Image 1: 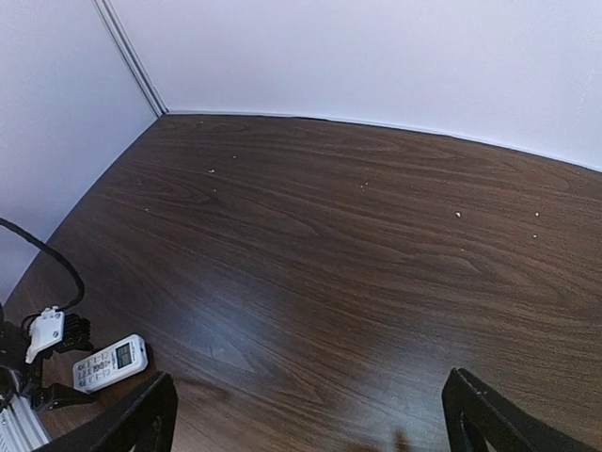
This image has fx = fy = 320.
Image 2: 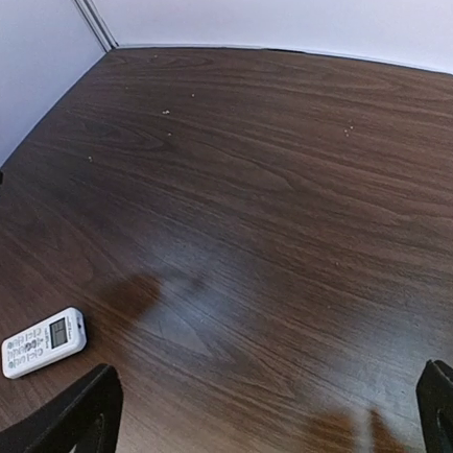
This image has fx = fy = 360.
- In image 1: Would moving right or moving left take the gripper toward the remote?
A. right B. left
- B.
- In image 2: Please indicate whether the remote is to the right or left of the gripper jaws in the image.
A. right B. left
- B.
